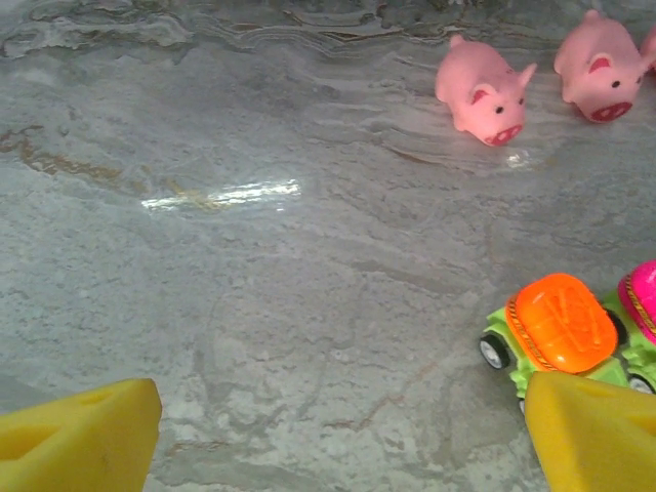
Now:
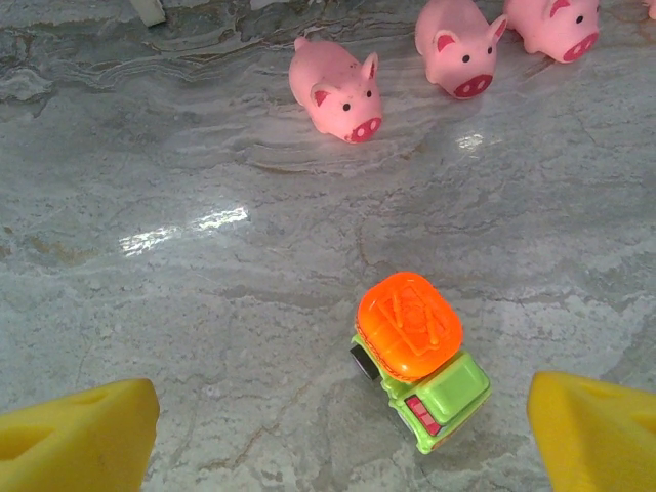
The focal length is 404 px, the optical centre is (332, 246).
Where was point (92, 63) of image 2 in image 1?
[233, 22]
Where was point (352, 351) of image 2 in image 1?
[483, 339]
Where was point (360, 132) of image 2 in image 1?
[501, 136]
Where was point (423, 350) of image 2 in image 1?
[586, 347]
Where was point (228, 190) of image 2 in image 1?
[363, 168]
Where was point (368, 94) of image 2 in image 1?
[520, 102]
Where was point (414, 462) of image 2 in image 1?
[530, 453]
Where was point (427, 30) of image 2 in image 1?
[579, 50]
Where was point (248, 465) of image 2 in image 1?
[371, 430]
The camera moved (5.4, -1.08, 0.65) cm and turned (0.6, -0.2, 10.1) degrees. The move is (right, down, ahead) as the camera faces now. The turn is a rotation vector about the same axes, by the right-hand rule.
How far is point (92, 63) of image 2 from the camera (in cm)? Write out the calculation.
Match in image 1: (233, 22)
Lens distortion: small
With the camera's turn undone = (233, 22) rotated by (-0.6, 0.2, -10.1) degrees = (198, 48)
Parallax in x = 198 − 92 = 106 px
Pixels from centre = 198 − 332 = -134 px
Depth = (focal length × move right − pixels from centre × move ahead) ÷ parallax = (404 × 5.4 − (-134) × 0.65) ÷ 106 = (2181.6 − (-87.1)) ÷ 106 = 2268.7 ÷ 106 = 21.4 cm
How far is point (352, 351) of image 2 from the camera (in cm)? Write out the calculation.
Match in image 1: (483, 339)
Lens distortion: small
With the camera's turn undone = (483, 339) rotated by (-0.6, 0.2, -10.1) degrees = (499, 315)
Parallax in x = 499 − 352 = 147 px
Pixels from centre = 499 − 332 = 167 px
Depth = (focal length × move right − pixels from centre × move ahead) ÷ parallax = (404 × 5.4 − 167 × 0.65) ÷ 147 = (2181.6 − 108.55) ÷ 147 = 2073.05 ÷ 147 = 14.1 cm
